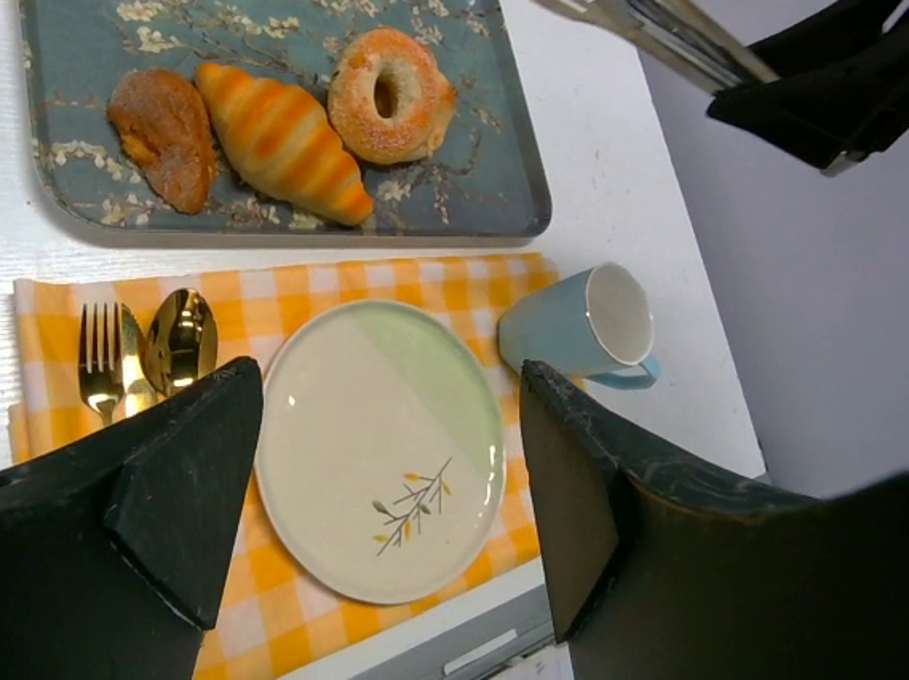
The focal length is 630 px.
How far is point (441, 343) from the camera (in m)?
0.50
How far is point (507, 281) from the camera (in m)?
0.57
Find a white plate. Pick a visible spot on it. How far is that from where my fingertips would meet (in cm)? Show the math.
Where the fingertips would meet: pixel (388, 373), depth ≈ 14.9 cm
White plate: pixel (384, 449), depth ≈ 44.7 cm
Ahead = object depth − fingertip depth = 44.7 − 14.9 = 29.8 cm
Right of the fingertips ≈ -1.4 cm
Down from the fingertips ≈ 8.7 cm
Straight-line distance = √(ahead² + right² + down²) = √(29.8² + (-1.4)² + 8.7²) = 31.1 cm
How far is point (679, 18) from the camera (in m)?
0.37
